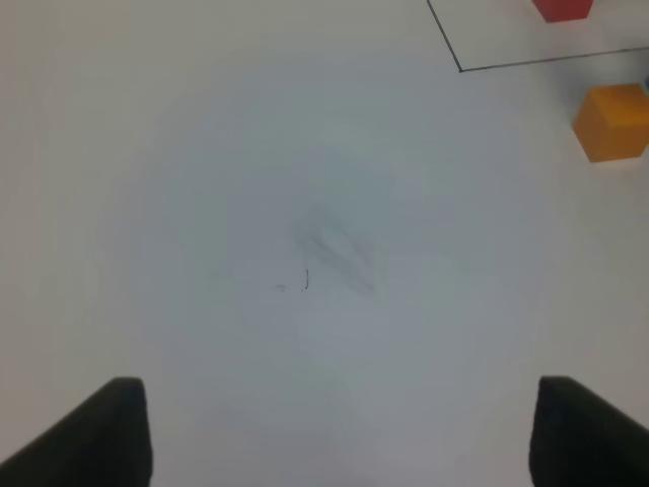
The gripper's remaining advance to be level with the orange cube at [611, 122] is 13 inches.
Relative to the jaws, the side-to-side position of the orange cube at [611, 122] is 8 inches to the right.
